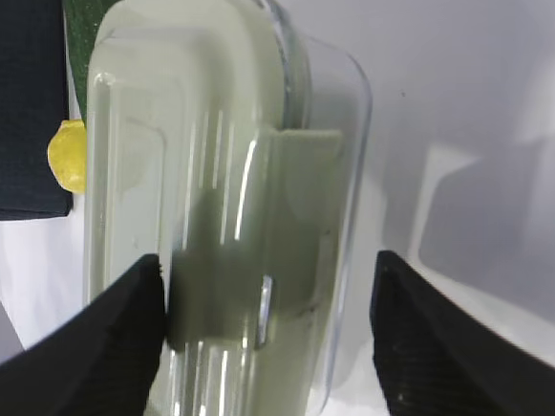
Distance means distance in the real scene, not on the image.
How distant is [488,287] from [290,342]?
54 millimetres

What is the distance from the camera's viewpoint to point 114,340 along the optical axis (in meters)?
0.083

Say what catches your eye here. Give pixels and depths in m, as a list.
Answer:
- box [202, 164]: 0.097 m

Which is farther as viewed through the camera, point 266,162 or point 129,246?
point 129,246

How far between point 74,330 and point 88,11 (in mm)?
193

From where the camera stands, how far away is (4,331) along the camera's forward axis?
4.104ft

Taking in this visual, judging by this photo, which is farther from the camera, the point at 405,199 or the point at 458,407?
the point at 405,199

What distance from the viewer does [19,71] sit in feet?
1.137

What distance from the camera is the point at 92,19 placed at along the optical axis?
0.224 meters

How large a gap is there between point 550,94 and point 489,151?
0.061 ft

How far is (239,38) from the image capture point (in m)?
0.094

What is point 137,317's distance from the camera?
9.4 cm

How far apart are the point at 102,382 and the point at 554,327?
0.098 meters

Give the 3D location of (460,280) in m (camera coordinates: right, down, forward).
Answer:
(0.049, 0.019, 0.128)

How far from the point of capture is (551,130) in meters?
0.107

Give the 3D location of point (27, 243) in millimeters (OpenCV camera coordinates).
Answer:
(-282, 40, 532)

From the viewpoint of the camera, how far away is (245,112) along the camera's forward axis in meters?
0.092

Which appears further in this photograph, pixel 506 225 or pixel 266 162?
pixel 506 225
